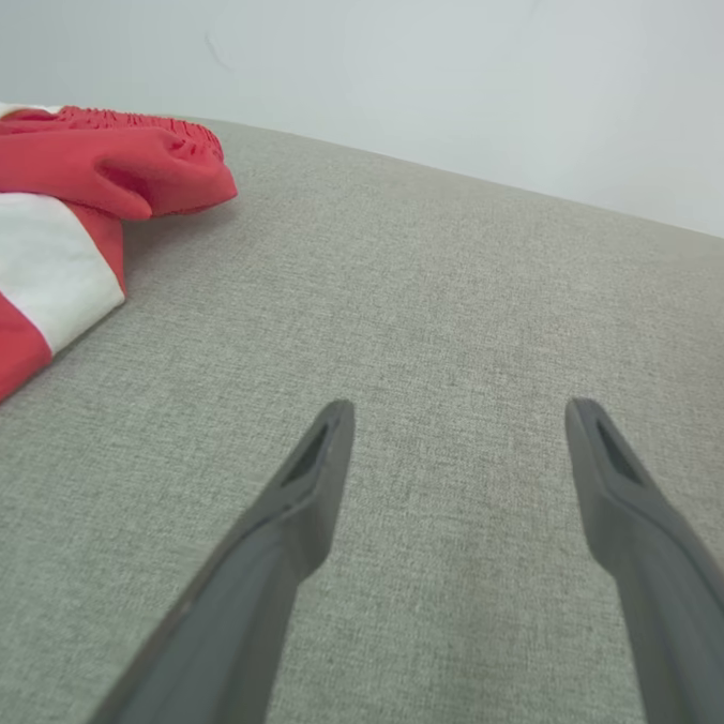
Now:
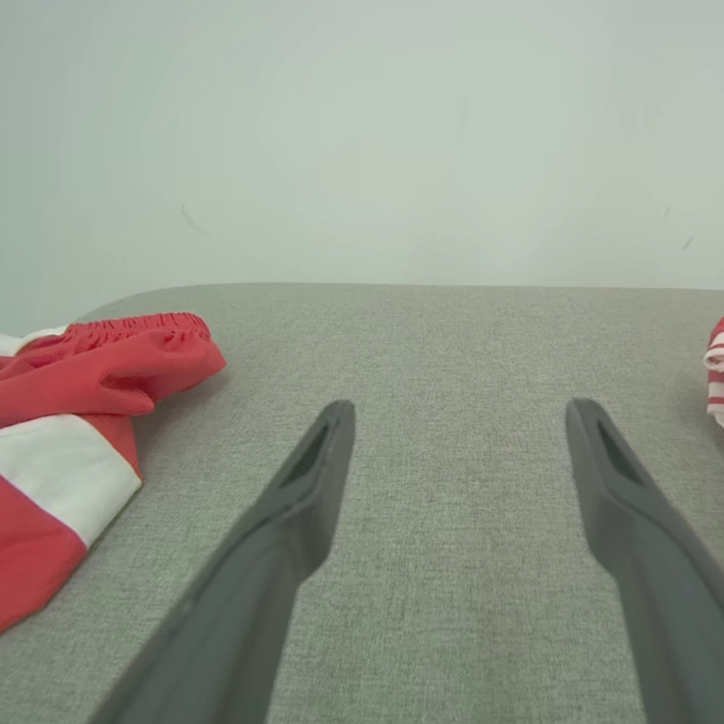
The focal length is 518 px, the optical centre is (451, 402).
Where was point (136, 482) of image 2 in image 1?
[118, 296]
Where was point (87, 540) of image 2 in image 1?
[53, 345]
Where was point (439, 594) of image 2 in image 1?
[450, 481]
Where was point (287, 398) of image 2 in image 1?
[303, 248]
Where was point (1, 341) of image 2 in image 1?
out of view
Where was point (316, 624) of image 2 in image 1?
hidden
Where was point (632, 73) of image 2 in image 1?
out of view
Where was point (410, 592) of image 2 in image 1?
[418, 473]
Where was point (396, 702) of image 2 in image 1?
[387, 583]
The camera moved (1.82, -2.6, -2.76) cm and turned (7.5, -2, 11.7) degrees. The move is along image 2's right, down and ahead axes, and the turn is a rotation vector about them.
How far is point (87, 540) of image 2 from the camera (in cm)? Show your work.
Same point in image 1: (53, 345)
Lens distortion: too large to triangulate
Depth by eye ≈ 21.2 cm
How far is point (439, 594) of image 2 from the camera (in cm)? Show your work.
Same point in image 1: (450, 481)
Lens distortion: small
Without the rotation = (450, 481) rotated by (-7.5, 2, -11.7) degrees = (492, 548)
Shift in x = 492 − 439 = 53 px
Pixels from centre = 492 − 451 = 41 px
Depth = (focal length × move right − pixels from centre × move ahead) ÷ shift = (518 × 1.82 − 41 × (-2.76)) ÷ 53 = (942.76 − (-113.16)) ÷ 53 = 1055.92 ÷ 53 = 19.9 cm
